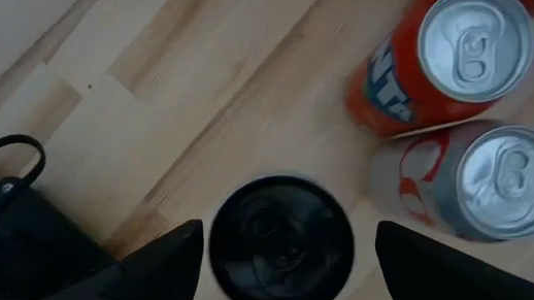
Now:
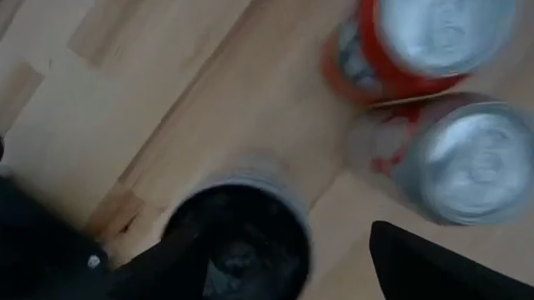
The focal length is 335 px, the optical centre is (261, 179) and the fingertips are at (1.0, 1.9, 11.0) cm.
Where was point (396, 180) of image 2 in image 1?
[425, 198]
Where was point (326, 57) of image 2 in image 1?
[351, 90]
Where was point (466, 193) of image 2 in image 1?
[497, 208]
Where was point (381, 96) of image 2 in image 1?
[407, 125]
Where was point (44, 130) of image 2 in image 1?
[79, 148]
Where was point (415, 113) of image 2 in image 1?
[445, 136]
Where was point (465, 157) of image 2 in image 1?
[493, 175]
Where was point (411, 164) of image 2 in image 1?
[445, 181]
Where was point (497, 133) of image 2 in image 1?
[520, 154]
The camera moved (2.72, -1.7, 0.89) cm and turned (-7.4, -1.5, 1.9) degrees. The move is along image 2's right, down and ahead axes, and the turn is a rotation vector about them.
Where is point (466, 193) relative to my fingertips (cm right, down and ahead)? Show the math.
In image 1: (497, 208)
Lens distortion: small
Corrected for the turn = (497, 208) rotated by (7.4, 1.5, -1.9) degrees = (510, 157)
Disparity in x = 510 - 466 = 44 px
Pixels from centre = 510 - 261 = 249 px
Depth = (focal length · move right - pixels from centre · move ahead) / disparity = (335 · 2.72 - 249 · 0.89) / 44 = (911.2 - 221.61) / 44 = 689.59 / 44 = 15.7 cm
Right of the camera = (x - centre x) · depth / focal length = (466 - 261) · 15.7 / 335 = 9.6 cm
Down from the camera = (y - centre y) · depth / focal length = (193 - 179) · 15.7 / 335 = 0.7 cm
Offset = (right, down, depth) - fingertips = (9.6, 0.7, 15.7) - (1.0, 1.9, 11.0) = (8.6, -1.2, 4.7) cm
Between the fingers? no
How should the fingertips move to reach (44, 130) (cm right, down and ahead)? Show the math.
In image 1: (79, 148)
Lens distortion: small
Corrected for the turn = (79, 148) rotated by (7.4, 1.5, -1.9) degrees = (85, 110)
Disparity in x = 85 - 44 = 41 px
Pixels from centre = 85 - 261 = -176 px
Depth = (focal length · move right - pixels from centre · move ahead) / disparity = (335 · 2.72 - (-176) · 0.89) / 41 = (911.2 - (-156.64)) / 41 = 1067.84 / 41 = 26.0 cm
Right of the camera ≈ -17.0 cm
Down from the camera ≈ -3.8 cm
Offset = (right, down, depth) - fingertips = (-17.0, -3.8, 26.0) - (1.0, 1.9, 11.0) = (-18.0, -5.7, 15.0) cm
Between the fingers? no
